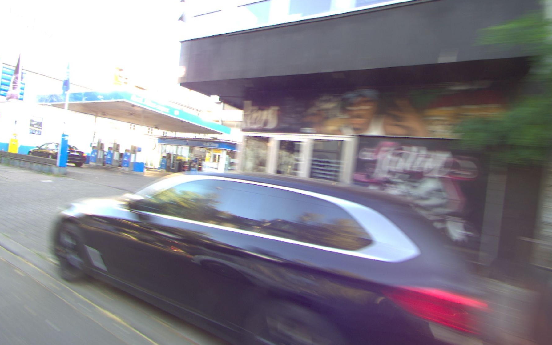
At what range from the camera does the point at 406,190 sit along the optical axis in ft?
20.1

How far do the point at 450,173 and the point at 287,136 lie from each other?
3.87m

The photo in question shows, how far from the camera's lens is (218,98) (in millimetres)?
9986

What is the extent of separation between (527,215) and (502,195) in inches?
18.4

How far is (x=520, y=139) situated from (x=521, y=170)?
0.94 meters

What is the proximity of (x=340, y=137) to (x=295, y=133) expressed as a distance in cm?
121

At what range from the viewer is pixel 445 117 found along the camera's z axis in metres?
6.02

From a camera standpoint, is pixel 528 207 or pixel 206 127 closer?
pixel 528 207

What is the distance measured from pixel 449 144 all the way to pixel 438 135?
0.36 meters

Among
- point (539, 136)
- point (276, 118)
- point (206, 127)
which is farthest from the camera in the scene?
point (206, 127)

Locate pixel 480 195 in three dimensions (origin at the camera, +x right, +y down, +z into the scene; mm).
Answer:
(3739, 405, 5444)

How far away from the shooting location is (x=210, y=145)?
87.4 ft

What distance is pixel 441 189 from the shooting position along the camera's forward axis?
5.79 meters

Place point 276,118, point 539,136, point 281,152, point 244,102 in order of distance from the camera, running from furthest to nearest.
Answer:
point 281,152 > point 244,102 > point 276,118 > point 539,136

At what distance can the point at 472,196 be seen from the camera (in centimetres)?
551

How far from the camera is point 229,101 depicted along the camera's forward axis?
1039cm

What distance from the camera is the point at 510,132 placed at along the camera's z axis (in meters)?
4.85

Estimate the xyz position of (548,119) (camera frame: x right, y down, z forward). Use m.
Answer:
(4.12, -0.77, 4.51)

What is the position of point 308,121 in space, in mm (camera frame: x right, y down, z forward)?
(807, -1227, 7655)

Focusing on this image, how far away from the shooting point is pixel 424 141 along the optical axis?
238 inches

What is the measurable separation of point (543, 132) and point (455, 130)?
1590 mm

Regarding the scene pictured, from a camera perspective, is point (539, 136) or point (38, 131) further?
point (38, 131)

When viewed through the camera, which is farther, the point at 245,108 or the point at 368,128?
the point at 245,108
